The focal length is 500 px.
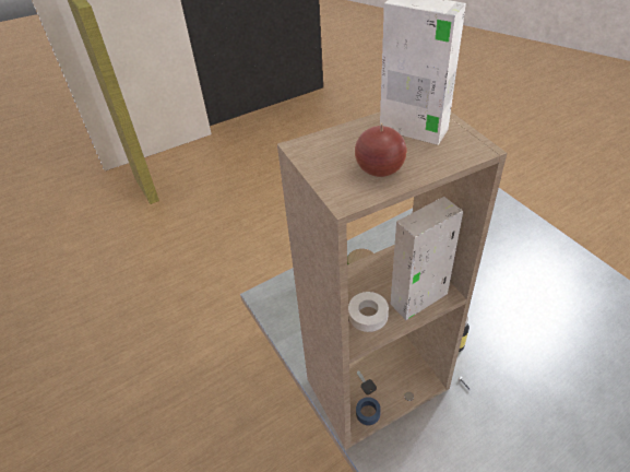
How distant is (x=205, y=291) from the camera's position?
7.012 ft

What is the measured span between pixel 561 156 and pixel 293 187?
2.429 meters

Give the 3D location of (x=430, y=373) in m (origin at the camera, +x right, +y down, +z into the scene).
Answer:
(0.245, 0.288, 1.064)

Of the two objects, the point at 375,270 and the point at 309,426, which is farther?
the point at 309,426

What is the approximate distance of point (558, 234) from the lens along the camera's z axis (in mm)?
1332

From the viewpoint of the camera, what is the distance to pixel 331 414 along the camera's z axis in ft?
3.235

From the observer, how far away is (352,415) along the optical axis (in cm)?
101.4

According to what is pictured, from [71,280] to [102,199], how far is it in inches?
20.36

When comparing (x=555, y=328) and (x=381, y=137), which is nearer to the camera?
(x=381, y=137)

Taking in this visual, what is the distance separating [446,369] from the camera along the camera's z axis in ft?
3.293

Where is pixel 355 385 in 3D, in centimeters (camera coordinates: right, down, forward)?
(8.5, 30.7, 105.9)

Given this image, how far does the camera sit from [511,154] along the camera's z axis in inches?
105.16

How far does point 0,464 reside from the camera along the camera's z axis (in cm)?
170.4

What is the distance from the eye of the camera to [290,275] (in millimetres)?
1291

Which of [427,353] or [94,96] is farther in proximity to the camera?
[94,96]

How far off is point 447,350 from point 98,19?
2146mm

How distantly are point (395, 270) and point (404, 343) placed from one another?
0.408 m
